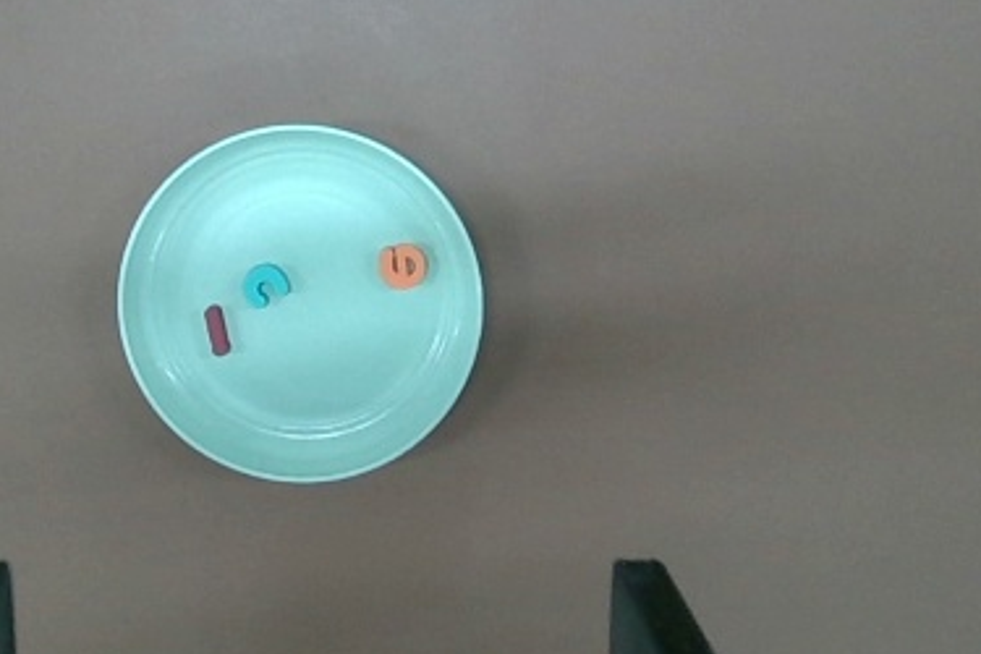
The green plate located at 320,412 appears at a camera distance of 0.576 m.
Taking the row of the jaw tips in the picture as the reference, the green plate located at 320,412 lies above it.
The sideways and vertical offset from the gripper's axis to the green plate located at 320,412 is 0.024 m left and 0.094 m down.
